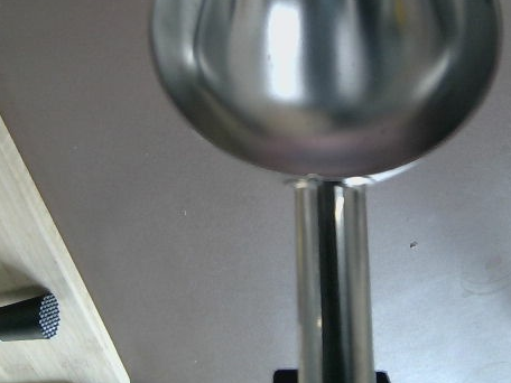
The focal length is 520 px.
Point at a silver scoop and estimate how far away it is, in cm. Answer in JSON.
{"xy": [325, 15], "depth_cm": 12.4}
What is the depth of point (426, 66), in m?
0.13
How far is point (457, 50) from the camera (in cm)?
13.5
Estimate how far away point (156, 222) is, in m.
0.39
